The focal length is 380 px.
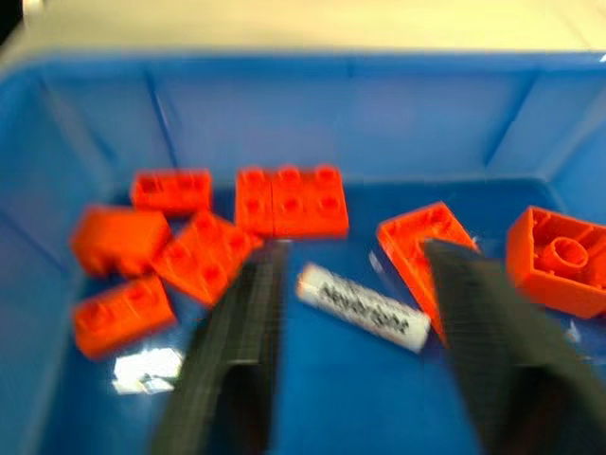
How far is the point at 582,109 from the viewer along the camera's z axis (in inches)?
6.03

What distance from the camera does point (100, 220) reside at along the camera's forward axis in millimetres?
143

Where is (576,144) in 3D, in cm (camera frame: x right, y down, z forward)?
(12.2, -3.6, 16.2)

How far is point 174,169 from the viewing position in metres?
0.166

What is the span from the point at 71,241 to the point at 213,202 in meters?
0.057

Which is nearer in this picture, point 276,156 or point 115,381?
point 115,381

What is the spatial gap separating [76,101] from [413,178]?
149 mm

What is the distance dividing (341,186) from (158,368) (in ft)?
0.329

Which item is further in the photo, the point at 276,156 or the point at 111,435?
the point at 276,156

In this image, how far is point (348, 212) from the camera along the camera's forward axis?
0.556ft

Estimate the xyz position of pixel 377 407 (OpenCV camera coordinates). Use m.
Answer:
(0.026, 0.059, 0.122)

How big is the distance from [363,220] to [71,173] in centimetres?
12.3

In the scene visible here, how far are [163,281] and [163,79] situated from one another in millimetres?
75

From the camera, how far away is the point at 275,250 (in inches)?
3.56

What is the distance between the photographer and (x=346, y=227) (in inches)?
6.09

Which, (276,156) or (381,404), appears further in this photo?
(276,156)

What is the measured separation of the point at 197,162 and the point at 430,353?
0.122 m

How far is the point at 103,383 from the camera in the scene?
0.400ft

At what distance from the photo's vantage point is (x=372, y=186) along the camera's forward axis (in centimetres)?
18.0

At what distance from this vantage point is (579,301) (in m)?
0.133

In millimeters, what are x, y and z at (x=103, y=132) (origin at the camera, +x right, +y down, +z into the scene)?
(-79, -39, 150)
